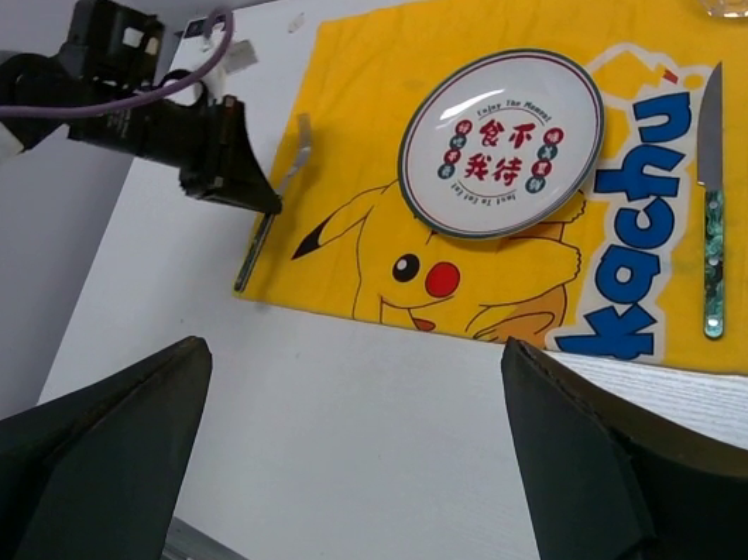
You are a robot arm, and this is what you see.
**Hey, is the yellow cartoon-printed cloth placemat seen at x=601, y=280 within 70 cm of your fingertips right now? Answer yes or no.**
yes

